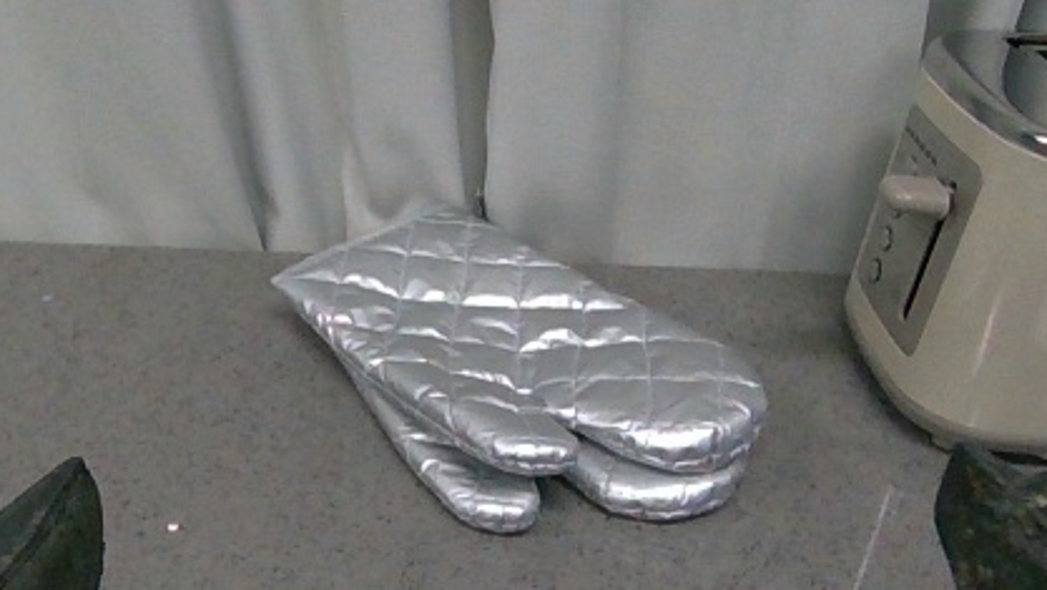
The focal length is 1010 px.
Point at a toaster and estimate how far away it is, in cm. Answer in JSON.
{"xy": [1030, 297], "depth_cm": 47.2}
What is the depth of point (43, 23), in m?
0.616
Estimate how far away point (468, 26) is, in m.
0.614
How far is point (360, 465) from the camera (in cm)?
51.9
